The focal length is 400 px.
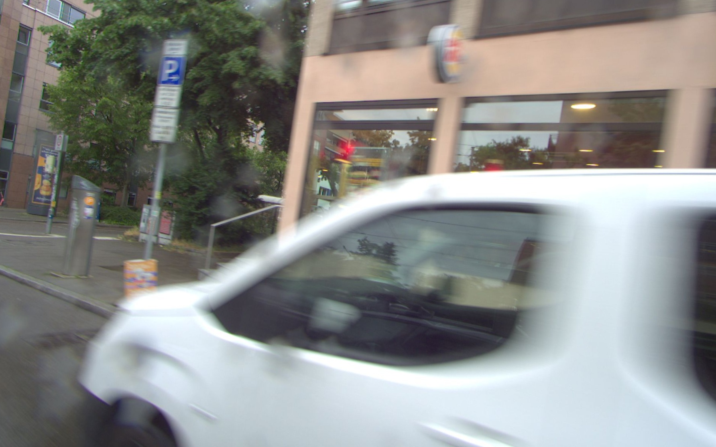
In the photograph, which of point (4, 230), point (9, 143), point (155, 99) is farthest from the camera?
point (9, 143)

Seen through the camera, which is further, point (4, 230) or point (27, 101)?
point (27, 101)

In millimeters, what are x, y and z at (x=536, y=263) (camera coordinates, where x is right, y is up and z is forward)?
(489, -105, 1070)

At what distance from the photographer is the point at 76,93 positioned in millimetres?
24993

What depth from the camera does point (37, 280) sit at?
669cm

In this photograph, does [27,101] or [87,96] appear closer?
[87,96]

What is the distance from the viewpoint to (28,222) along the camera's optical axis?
20.0 m

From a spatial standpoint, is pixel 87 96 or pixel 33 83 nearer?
pixel 87 96

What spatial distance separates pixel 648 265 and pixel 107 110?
2818 cm

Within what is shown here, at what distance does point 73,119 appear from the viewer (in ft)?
79.6

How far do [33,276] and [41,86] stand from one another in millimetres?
30277

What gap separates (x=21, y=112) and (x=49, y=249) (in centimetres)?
2521

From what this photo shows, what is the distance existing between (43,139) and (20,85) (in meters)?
8.61

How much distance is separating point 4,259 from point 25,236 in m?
6.30

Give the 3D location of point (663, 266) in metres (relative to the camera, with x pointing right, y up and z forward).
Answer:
(0.79, -0.11, 1.01)

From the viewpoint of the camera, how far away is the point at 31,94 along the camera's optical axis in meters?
29.0

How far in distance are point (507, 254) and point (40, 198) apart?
30197 mm

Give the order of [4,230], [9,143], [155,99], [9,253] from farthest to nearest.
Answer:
1. [9,143]
2. [4,230]
3. [9,253]
4. [155,99]

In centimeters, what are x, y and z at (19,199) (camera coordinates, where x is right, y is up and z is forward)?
(-2441, 160, 2895)

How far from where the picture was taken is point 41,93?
1160 inches

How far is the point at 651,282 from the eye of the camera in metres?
1.11

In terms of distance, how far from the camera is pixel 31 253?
943cm

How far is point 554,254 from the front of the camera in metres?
1.06
